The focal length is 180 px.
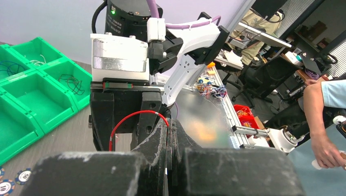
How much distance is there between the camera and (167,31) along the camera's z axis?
0.33 meters

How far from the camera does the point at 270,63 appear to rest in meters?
2.46

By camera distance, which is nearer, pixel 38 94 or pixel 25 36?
pixel 38 94

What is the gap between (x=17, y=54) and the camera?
57.9 cm

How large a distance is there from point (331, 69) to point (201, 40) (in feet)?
13.35

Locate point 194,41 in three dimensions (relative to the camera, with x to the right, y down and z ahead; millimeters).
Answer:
(48, -129, 396)

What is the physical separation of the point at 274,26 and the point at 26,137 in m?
1.21

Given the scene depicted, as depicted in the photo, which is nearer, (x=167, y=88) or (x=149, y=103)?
(x=149, y=103)

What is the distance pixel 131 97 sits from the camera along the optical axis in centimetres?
19.5

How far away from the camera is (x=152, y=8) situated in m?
0.22

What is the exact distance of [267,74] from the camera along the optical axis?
2.51 meters

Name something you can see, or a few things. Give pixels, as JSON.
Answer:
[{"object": "red wire", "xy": [140, 111]}]

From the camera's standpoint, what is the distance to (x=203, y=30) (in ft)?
1.38

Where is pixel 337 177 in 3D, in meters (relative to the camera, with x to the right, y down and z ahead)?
(0.676, 0.323, 0.720)

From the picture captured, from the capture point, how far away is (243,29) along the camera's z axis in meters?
0.94

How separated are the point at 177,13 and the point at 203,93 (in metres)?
0.46

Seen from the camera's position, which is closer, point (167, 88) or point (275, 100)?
point (167, 88)

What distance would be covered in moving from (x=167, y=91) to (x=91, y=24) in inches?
17.19
